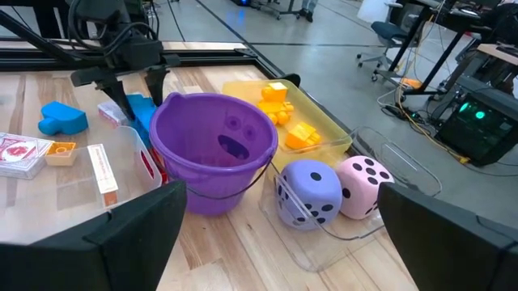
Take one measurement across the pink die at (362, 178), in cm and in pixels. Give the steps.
Actual span: about 10.4 cm
Edge pixels: (342, 212), (374, 160)
Span in pixels = sqrt((374 - 342)^2 + (212 - 160)^2) = 61 px
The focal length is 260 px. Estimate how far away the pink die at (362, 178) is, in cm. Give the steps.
Depth = focal length * actual span / span in pixels = 260 * 10.4 / 61 = 44.3 cm
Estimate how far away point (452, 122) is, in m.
2.460
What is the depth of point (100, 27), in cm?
42.1
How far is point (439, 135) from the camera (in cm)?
258.3
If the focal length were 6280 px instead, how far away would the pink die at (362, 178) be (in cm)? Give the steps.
Depth = focal length * actual span / span in pixels = 6280 * 10.4 / 61 = 1070.7 cm
